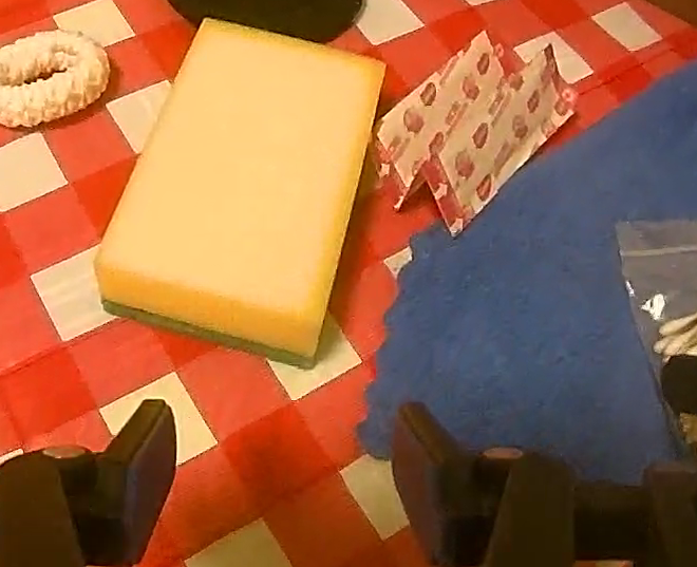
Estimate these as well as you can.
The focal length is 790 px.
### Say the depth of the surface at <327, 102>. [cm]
26.1 cm

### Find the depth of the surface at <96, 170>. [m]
0.269 m

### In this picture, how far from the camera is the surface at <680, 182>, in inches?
11.6 in

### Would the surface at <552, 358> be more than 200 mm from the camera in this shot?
yes

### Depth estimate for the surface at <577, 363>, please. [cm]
26.1 cm

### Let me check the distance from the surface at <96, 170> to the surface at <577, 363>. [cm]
18.1 cm

